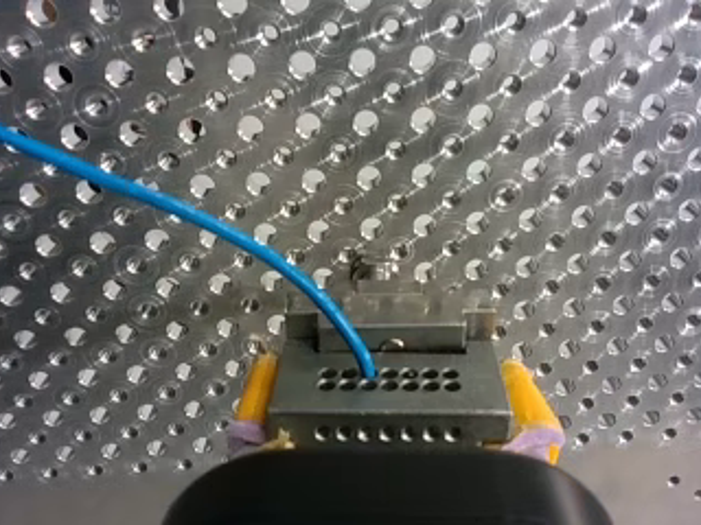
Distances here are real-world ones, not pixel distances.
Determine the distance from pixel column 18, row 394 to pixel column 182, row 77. The distance is about 15.3 centimetres.
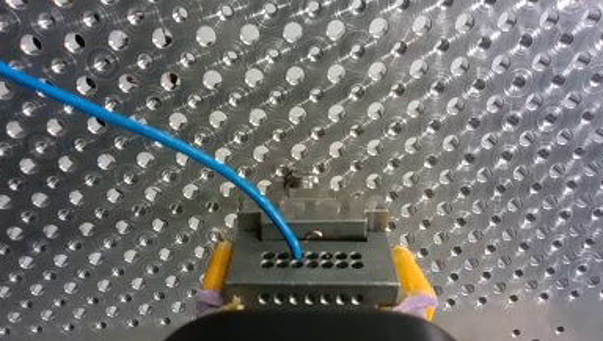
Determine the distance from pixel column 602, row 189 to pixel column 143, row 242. The distance is about 25.8 centimetres.
